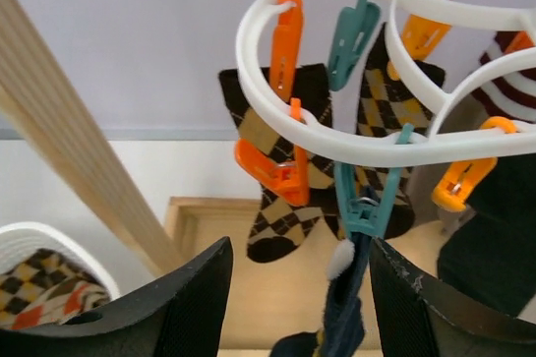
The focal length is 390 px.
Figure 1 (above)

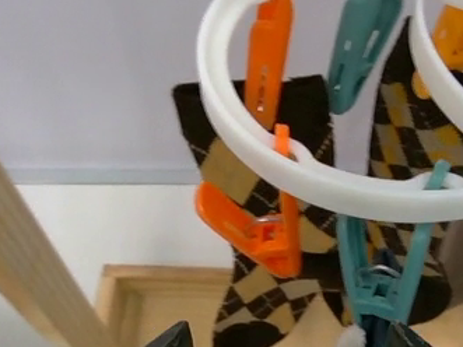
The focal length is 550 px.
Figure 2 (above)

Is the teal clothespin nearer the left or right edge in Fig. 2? Right
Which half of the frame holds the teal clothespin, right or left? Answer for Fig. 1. Right
